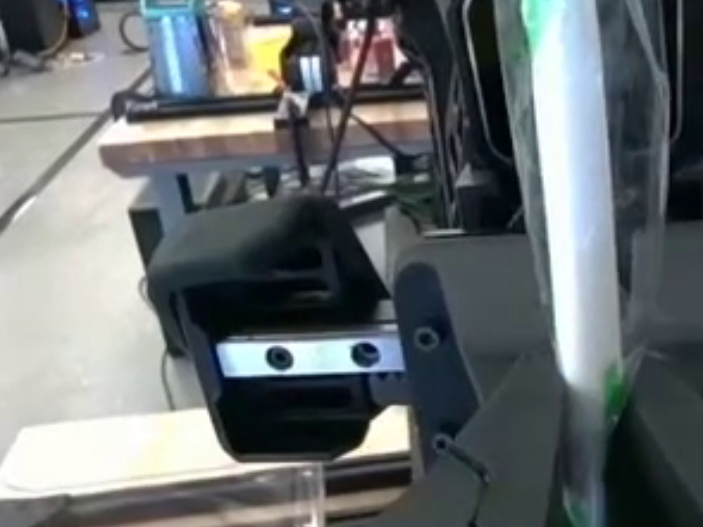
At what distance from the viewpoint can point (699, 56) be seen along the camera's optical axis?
0.492ft

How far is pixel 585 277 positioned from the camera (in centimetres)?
8.4

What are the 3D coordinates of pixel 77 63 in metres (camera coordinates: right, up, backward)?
(-1.809, 1.363, -5.751)

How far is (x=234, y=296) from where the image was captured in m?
0.185

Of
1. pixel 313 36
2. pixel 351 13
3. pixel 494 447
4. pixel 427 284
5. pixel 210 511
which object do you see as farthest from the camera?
pixel 351 13

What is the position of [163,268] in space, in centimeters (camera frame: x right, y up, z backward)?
(-3.7, -0.1, -17.0)

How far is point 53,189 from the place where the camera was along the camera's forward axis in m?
3.817

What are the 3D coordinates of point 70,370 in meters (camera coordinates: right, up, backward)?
(-0.799, -0.315, -2.476)

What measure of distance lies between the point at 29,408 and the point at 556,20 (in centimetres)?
245.5

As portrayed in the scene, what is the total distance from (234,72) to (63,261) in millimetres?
1612

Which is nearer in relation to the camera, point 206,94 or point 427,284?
point 427,284

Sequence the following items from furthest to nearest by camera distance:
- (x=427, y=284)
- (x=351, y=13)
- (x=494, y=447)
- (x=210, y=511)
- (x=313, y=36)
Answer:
(x=351, y=13) > (x=313, y=36) > (x=210, y=511) > (x=427, y=284) > (x=494, y=447)

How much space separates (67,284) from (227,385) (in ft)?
9.700

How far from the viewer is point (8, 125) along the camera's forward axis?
479.3 cm

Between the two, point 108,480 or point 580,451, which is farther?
point 108,480

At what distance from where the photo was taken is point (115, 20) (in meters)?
6.190

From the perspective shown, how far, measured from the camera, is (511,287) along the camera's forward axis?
140 mm

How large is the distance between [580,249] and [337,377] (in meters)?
0.108

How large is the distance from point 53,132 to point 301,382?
15.505 feet

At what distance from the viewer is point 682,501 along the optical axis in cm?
6.8

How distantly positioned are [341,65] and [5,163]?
2984mm

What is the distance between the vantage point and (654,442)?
0.249 ft
